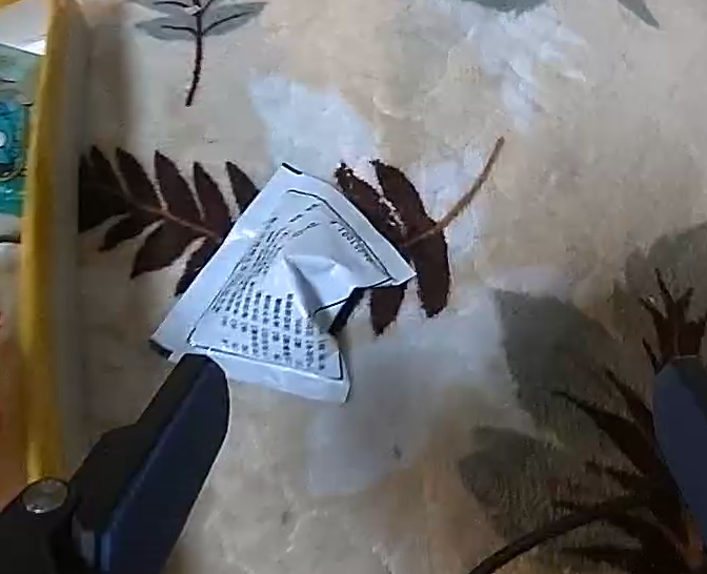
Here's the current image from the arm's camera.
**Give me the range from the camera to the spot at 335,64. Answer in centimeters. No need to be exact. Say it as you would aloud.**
twenty-five centimetres

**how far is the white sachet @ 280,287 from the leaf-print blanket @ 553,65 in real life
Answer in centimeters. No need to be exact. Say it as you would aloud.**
fifteen centimetres

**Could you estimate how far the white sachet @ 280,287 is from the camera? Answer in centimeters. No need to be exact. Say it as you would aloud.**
twenty centimetres

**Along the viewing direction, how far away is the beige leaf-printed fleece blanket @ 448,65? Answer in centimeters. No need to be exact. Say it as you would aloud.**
twenty-five centimetres

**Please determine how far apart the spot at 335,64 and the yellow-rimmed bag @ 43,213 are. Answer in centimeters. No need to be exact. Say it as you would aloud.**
thirteen centimetres

